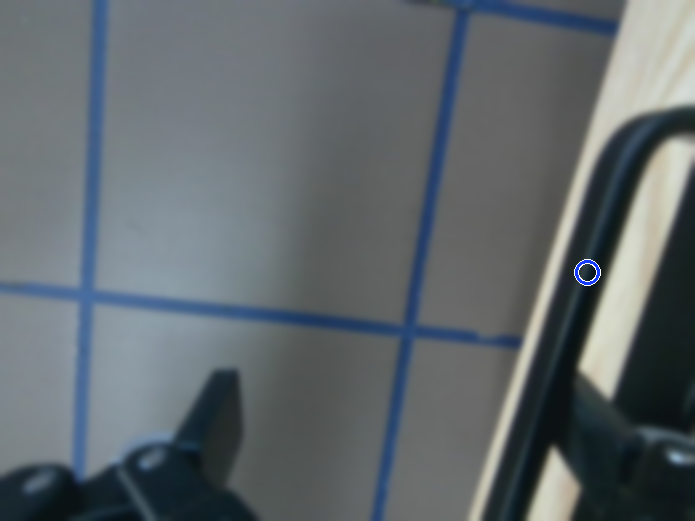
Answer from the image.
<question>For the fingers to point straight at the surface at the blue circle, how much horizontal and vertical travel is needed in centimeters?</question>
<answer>4.5cm right; 4.2cm up</answer>
